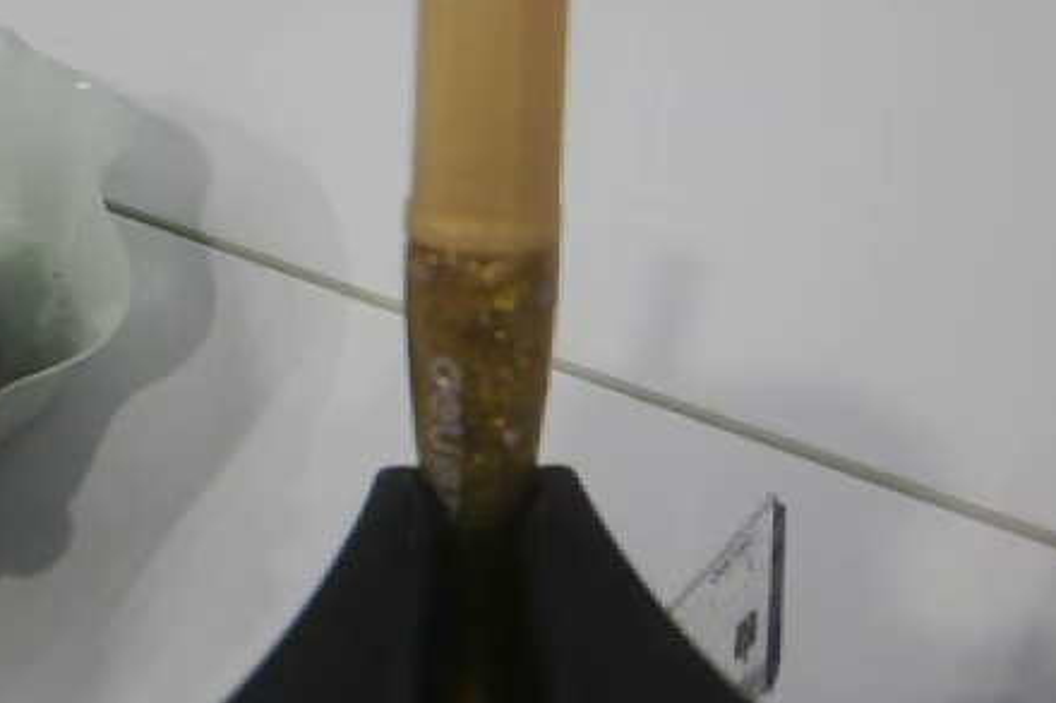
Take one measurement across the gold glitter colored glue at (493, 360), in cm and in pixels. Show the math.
Real size ~ 1.2 cm
Opposite edges: (412, 357), (548, 363)
Size in pixels = sqrt((548 - 412)**2 + (363 - 357)**2) = 136 px
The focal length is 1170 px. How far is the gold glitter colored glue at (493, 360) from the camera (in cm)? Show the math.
Distance from the camera = focal length * real size / size in pixels = 1170 * 1.2 / 136 = 10.3 cm
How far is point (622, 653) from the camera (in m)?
0.08
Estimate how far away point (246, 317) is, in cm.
36.7
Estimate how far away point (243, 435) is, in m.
0.34
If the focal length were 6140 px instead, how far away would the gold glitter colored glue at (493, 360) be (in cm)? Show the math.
Distance from the camera = focal length * real size / size in pixels = 6140 * 1.2 / 136 = 54.2 cm
